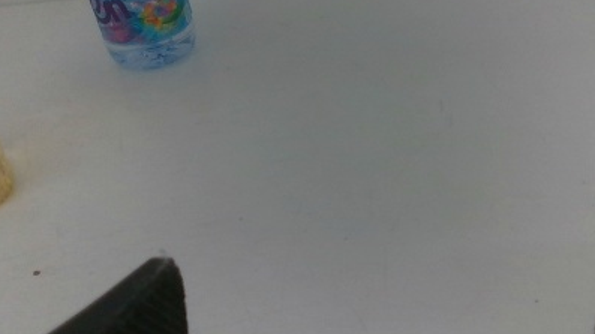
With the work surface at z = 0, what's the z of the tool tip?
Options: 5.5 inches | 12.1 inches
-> 5.5 inches
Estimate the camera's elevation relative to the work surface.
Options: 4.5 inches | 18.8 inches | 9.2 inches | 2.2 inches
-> 9.2 inches
